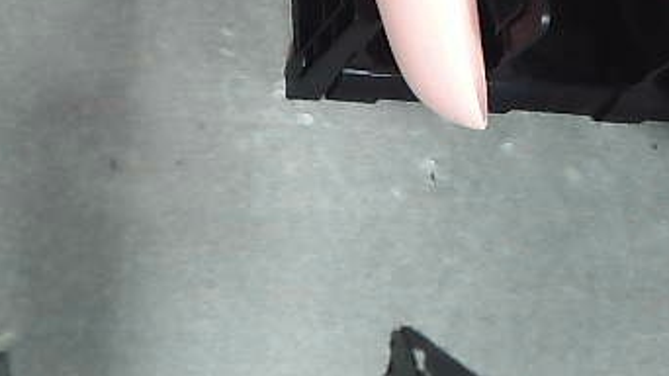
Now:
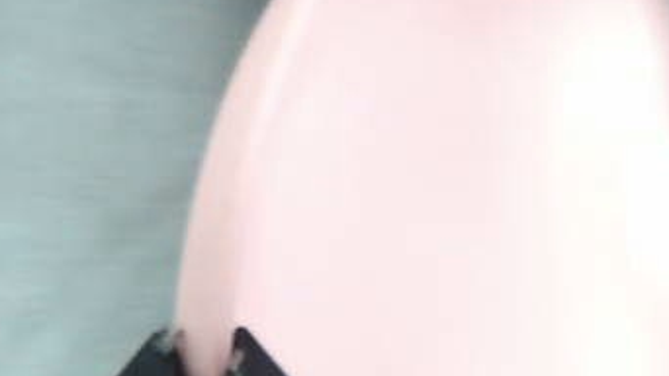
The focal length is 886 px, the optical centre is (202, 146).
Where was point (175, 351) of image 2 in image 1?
on the gripper
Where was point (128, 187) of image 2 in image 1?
out of view
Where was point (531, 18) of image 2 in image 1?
out of view
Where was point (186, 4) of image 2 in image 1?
out of view
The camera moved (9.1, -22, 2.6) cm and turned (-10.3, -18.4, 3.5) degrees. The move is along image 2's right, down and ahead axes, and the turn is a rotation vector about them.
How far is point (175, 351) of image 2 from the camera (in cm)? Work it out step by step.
Match in image 1: it moves with the camera, so can't triangulate
Estimated depth ≈ 11.4 cm
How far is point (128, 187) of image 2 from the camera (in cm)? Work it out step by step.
Match in image 1: out of view, so can't triangulate
Estimated depth ≈ 35.5 cm
